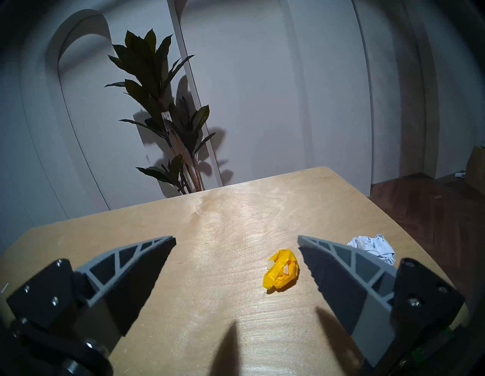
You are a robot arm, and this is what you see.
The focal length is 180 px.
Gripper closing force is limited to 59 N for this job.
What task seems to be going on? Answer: The gripper seems to be about to pick up a crumpled item from the table.
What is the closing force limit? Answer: The closing force limit is 59 N.
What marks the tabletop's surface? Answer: The tabletop has a light wood grain.
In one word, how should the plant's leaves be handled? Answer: Gently
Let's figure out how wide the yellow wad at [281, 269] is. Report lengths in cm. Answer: 4.5
